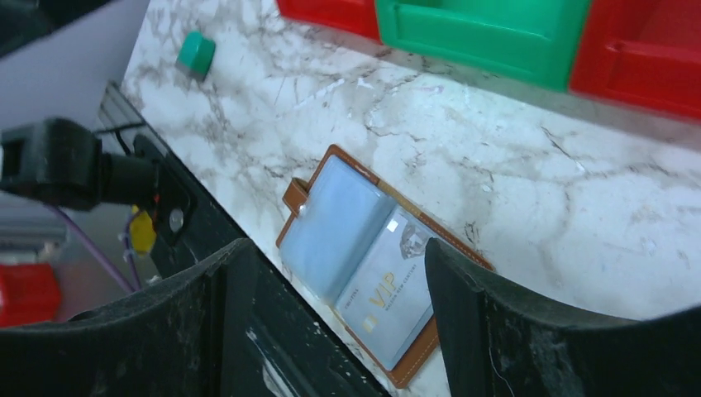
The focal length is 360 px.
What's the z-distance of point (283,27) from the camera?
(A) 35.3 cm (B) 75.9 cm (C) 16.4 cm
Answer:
A
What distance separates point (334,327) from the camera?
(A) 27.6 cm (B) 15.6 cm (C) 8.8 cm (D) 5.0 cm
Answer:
A
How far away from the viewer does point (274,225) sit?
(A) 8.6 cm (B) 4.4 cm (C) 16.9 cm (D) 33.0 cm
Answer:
D
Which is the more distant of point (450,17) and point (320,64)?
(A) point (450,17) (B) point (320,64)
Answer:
B
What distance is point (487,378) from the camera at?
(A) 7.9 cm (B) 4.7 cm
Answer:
A
